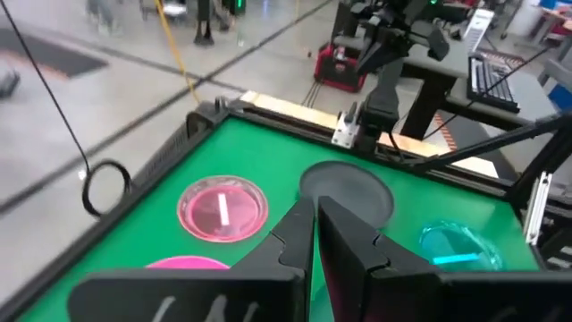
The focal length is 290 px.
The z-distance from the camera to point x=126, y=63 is 117.4 inches.
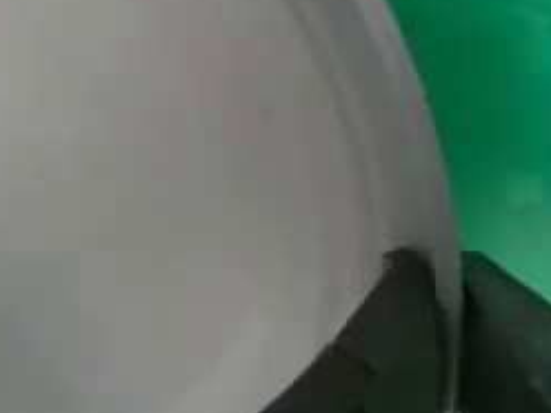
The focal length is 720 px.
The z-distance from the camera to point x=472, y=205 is 4.5 inches.
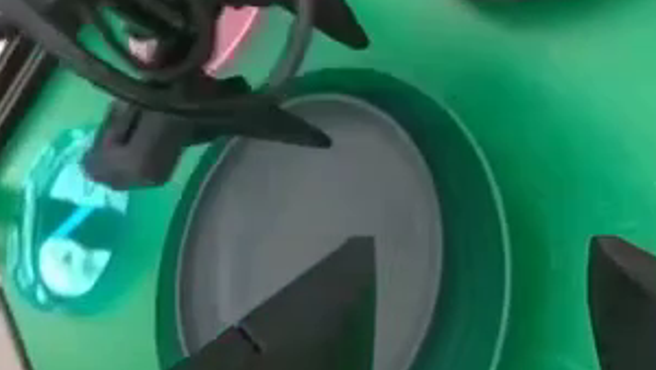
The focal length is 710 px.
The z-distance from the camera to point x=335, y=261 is 3.8 inches.
